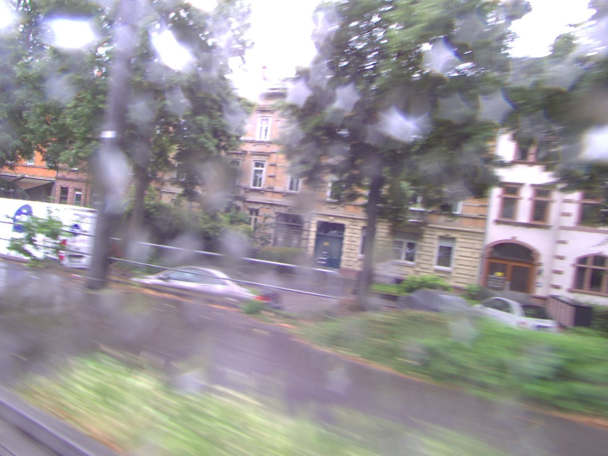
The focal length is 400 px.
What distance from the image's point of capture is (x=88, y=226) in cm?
1209

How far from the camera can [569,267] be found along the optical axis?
24.5m

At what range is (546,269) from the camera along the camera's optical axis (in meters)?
25.2

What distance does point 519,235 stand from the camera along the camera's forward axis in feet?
84.2

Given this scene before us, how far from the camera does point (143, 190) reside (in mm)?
18621

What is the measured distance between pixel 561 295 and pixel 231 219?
68.2 ft

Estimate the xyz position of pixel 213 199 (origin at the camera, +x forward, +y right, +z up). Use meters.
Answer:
(19.91, -4.66, 1.41)

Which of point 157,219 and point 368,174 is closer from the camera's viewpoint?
point 368,174

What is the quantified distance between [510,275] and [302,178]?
18.2 metres

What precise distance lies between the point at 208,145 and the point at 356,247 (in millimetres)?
15312

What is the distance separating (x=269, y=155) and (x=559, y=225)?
64.3 ft

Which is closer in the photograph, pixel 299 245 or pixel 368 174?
pixel 368 174

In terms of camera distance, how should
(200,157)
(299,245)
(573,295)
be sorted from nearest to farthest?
1. (200,157)
2. (573,295)
3. (299,245)

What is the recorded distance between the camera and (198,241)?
79.1 feet

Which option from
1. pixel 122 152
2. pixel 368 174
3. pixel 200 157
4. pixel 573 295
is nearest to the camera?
pixel 122 152

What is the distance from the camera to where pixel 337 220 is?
2886 cm

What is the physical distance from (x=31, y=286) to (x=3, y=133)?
15.2m

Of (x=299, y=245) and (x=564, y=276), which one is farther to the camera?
(x=299, y=245)

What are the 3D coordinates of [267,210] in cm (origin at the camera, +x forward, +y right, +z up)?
(3046, -290, 125)

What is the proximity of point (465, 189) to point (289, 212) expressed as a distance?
671 inches

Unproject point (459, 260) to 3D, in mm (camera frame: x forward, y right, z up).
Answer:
(26548, 10043, -2070)

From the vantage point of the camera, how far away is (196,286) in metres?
9.85

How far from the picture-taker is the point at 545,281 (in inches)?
990
